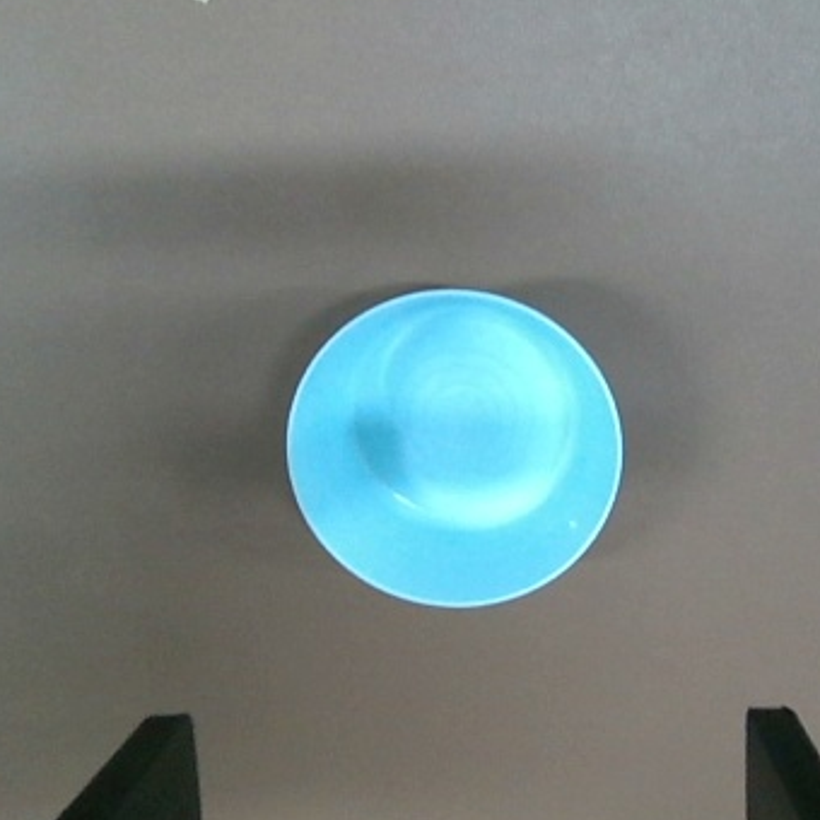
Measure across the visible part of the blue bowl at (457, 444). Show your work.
Physical size: about 12.2 cm
Opposite edges: (288, 448), (621, 448)
Size in pixels = 621 - 288 = 333 px
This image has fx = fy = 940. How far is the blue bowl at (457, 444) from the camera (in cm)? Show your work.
Depth = focal length * physical size / size in pixels = 940 * 12.2 / 333 = 34.4 cm
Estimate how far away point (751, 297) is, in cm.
36.5
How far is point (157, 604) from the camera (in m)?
0.40
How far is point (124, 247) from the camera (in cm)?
36.0
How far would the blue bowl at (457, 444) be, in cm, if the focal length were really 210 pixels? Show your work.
Depth = focal length * physical size / size in pixels = 210 * 12.2 / 333 = 7.7 cm
